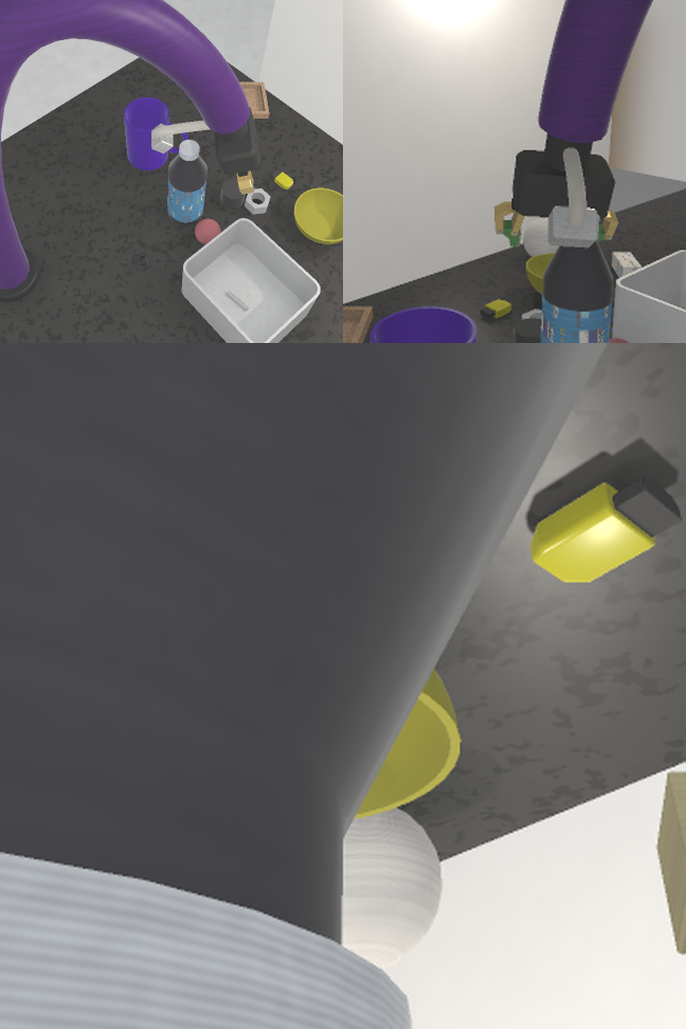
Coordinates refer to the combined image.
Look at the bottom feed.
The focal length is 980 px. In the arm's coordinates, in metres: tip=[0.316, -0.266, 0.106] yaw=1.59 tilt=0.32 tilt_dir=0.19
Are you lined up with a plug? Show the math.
Plug: at (603, 530)
Spot straight below the gripper: (394, 351)
Offset right in the picture: about 0.050 m
Offset up in the picture: about -0.080 m
Picture right, in the arm's axes = (cos(yaw), sin(yaw)) = (cos(1.59), sin(1.59)) = (-0.019, 1.000)
Picture up, in the arm's axes = (-sin(yaw), cos(yaw)) = (-1.000, -0.019)
Move = offset right * picture right + offset up * picture up = 0.050 * (-0.019, 1.000) + (-0.080) * (-1.000, -0.019) = (0.079, 0.052) m
New position = tip + move = (0.316, -0.266) + (0.079, 0.052) = (0.395, -0.214) m
Length of the move = sqrt(0.079^2 + 0.052^2) = 0.095 m
Lined up (within 0.02 m)? 0.095 >= 0.02, so no
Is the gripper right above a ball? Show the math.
Ball: at (389, 886)
Spot straight below the gripper: (394, 351)
Offset right in the picture: about -0.020 m
Offset up in the picture: about -0.239 m
Picture right, in the arm's axes = (cos(yaw), sin(yaw)) = (cos(1.59), sin(1.59)) = (-0.019, 1.000)
Picture up, in the arm's axes = (-sin(yaw), cos(yaw)) = (-1.000, -0.019)
Move = offset right * picture right + offset up * picture up = -0.020 * (-0.019, 1.000) + (-0.239) * (-1.000, -0.019) = (0.239, -0.015) m
New position = tip + move = (0.316, -0.266) + (0.239, -0.015) = (0.555, -0.281) m
Length of the move = sqrt(0.239^2 + (-0.015)^2) = 0.239 m
Lined up (within 0.02 m)? 0.239 >= 0.02, so no
